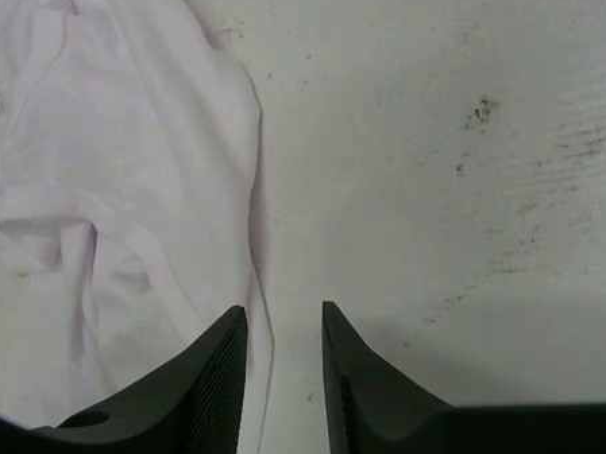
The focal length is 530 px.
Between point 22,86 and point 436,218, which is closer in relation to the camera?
point 436,218

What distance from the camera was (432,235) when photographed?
6.67 inches

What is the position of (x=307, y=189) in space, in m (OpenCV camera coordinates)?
(0.002, -0.014, 0.198)

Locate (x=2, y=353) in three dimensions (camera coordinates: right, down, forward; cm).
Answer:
(-19.4, 8.2, 33.5)

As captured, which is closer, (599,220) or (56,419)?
(599,220)

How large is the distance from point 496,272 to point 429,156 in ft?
0.138

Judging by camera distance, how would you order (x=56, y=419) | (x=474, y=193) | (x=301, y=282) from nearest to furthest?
(x=474, y=193), (x=301, y=282), (x=56, y=419)

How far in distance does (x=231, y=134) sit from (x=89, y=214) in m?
0.086

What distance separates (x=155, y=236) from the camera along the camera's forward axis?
0.239m

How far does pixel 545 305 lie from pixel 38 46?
281 millimetres

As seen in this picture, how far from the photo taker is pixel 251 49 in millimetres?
217

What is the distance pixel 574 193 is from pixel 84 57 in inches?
9.18

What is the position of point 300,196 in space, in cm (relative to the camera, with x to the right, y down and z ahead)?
(-0.1, -1.2, 20.1)

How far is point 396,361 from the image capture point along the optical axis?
17.6cm

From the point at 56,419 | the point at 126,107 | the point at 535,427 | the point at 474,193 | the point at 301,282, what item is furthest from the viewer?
the point at 56,419

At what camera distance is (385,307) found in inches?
7.03

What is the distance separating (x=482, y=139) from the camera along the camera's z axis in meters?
0.161

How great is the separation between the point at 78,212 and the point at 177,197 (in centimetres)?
5.9

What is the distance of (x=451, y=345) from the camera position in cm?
16.5

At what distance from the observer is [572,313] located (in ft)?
0.477

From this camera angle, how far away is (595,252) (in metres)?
0.143

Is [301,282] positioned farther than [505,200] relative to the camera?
Yes
